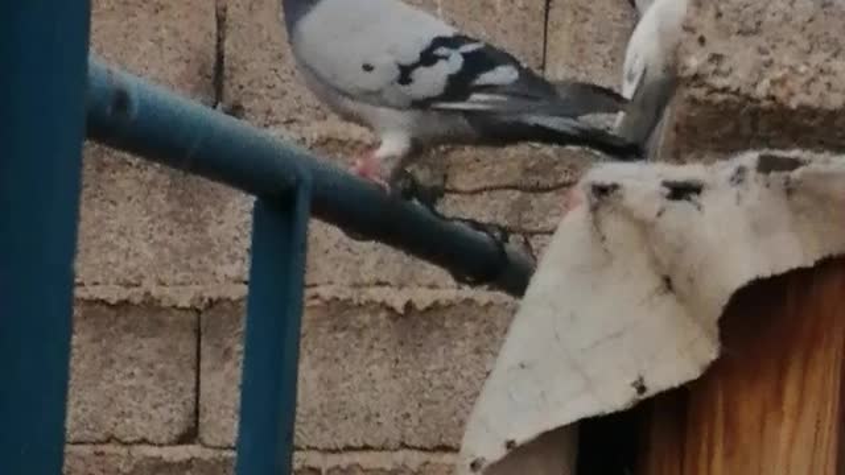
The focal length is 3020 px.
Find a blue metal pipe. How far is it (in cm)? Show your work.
Pixel: (279, 170)
Edges: (89, 91), (528, 277)
Span in the image = √((528 − 89)² + (277 − 91)²) = 477 px
Physical span ≈ 44.0 cm
Distance from the camera = focal length × physical span / span in the image = 3020 × 44.0 / 477 = 278.6 cm
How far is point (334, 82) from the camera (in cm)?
392.8
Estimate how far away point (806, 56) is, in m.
2.832
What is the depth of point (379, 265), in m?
4.090
